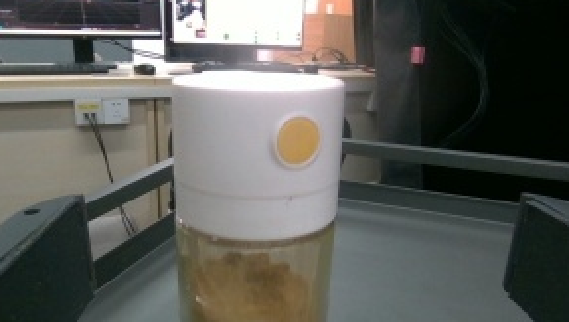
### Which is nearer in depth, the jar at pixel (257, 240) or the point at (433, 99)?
The jar at pixel (257, 240) is the nearer one.

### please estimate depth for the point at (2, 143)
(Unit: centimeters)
130.3 centimeters from the camera.

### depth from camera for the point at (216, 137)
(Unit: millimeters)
Estimated at 139 millimeters.

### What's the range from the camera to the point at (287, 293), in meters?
0.156 meters from the camera.

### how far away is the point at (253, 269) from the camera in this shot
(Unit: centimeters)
15.0 centimeters or so.

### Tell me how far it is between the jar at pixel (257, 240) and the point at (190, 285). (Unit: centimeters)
The distance is about 3.8 centimeters.

